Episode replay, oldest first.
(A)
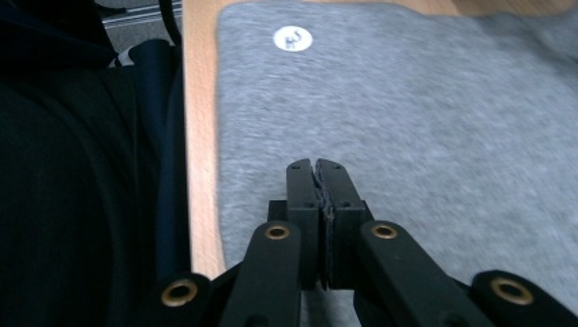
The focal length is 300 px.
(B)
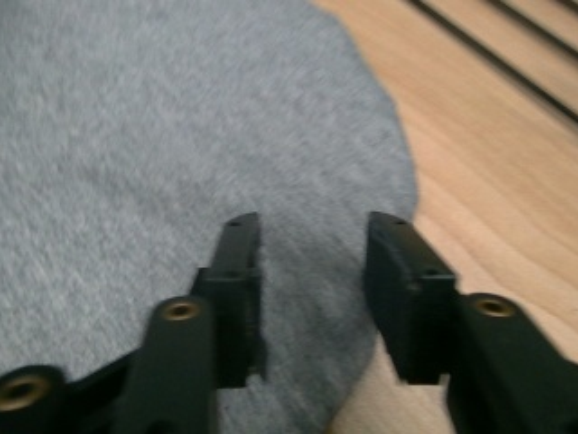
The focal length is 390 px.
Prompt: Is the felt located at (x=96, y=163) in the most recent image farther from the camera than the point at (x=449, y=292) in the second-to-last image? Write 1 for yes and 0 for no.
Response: 1

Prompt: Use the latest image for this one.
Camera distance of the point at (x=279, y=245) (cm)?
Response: 11.4

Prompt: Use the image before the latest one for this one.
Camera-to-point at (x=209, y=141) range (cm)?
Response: 17.7

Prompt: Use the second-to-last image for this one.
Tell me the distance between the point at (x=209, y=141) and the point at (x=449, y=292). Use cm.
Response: 15.0

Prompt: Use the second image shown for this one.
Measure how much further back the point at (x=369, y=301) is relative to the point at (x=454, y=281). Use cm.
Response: 2.5

